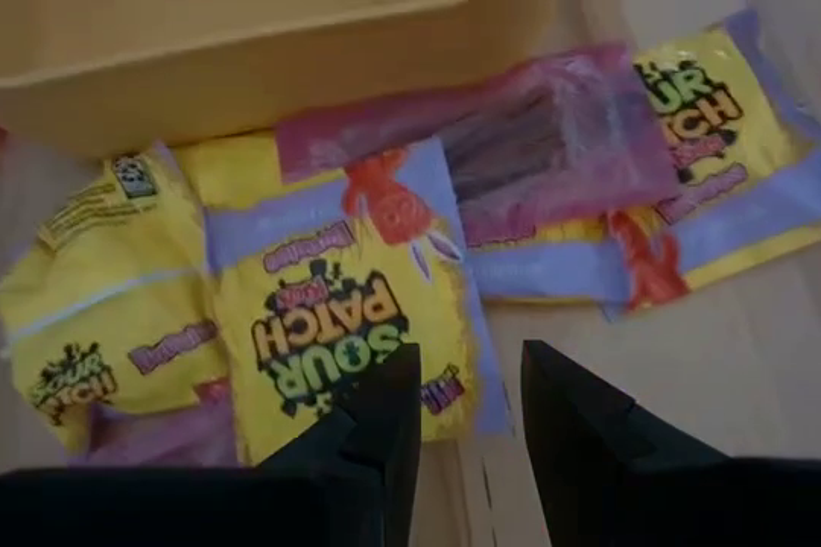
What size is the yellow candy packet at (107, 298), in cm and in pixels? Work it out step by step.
Real size ≈ 6.5 cm
Edges: (67, 202), (155, 410)
Size in pixels = √((155 − 67)² + (410 − 202)²) = 226 px
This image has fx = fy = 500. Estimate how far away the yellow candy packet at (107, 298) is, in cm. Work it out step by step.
Depth = focal length × real size / size in pixels = 500 × 6.5 / 226 = 14.4 cm
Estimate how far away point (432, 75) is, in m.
0.145
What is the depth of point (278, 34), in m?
0.120
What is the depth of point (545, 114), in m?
0.145
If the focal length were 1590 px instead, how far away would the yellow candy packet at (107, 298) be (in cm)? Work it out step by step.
Depth = focal length × real size / size in pixels = 1590 × 6.5 / 226 = 45.7 cm
